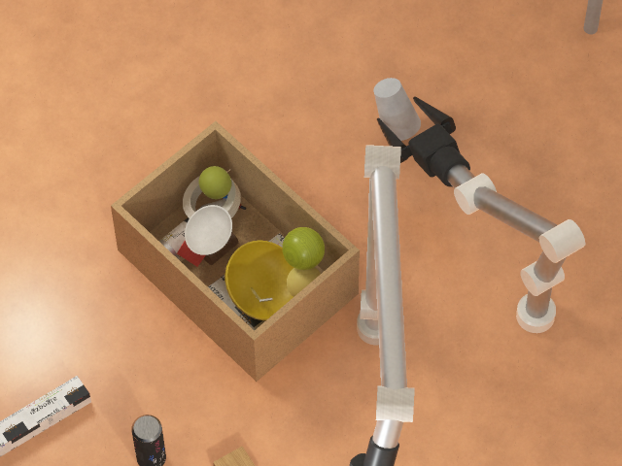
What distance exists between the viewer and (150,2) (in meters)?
4.728

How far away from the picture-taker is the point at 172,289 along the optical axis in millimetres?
4350

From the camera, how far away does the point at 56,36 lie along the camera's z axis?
4.689 m

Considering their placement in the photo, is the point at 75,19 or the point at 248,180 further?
the point at 75,19

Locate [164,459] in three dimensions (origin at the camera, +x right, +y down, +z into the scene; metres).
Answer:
(-0.261, 0.404, 4.230)

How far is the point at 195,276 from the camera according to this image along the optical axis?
423.5 cm

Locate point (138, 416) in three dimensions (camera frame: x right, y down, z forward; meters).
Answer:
(-0.312, 0.331, 4.289)

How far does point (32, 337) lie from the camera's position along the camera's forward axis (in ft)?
14.329

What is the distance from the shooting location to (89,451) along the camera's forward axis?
4256mm

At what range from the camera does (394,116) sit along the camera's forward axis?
4.477 m

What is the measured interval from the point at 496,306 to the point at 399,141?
354 mm

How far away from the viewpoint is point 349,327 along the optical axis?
14.350ft

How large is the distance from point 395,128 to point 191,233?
45.2 cm

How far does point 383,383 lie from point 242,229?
85.6cm

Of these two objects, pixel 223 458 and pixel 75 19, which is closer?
pixel 223 458

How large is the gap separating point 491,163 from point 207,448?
0.795 metres

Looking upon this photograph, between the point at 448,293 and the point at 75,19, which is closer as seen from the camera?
the point at 448,293
